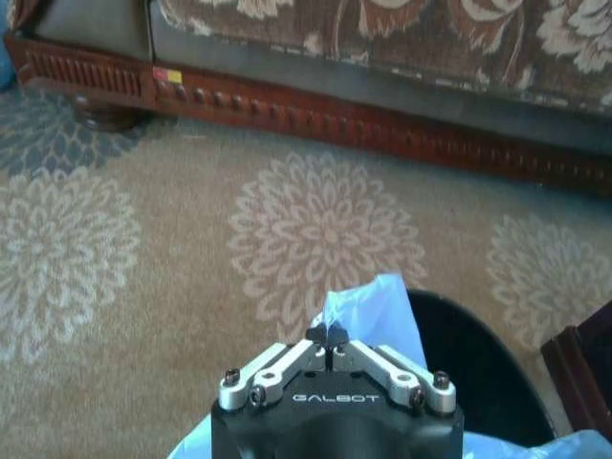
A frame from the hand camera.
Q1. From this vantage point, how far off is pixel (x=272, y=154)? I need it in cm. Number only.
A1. 80.7

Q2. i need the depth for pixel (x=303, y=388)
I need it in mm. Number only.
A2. 133

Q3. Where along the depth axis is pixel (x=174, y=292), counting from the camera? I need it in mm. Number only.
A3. 563

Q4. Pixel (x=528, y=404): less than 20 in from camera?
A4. Yes

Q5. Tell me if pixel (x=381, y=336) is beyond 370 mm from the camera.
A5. No

